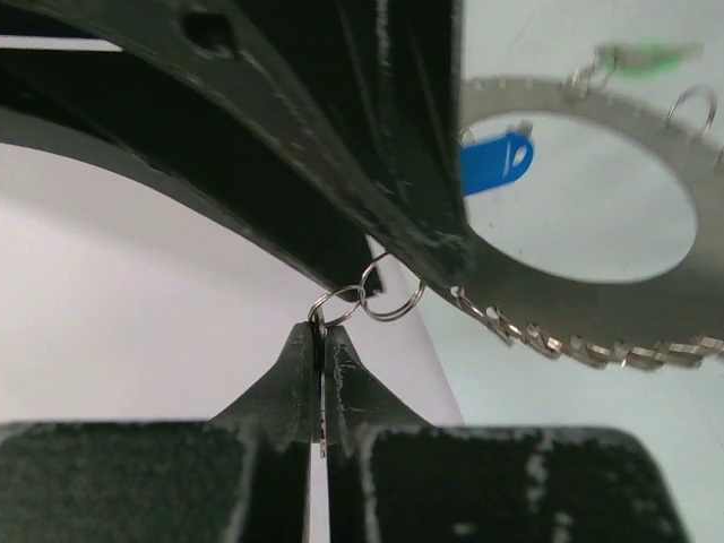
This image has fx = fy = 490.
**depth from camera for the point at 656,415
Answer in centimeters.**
Maybe 43.6 cm.

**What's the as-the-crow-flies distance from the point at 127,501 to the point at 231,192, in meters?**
It comes to 0.099 m.

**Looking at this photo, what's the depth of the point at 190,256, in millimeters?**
676 mm.

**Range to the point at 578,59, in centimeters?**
It's about 38.5 cm away.

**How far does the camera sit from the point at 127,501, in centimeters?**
Estimated at 3.0 cm.

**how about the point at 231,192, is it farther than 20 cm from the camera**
no

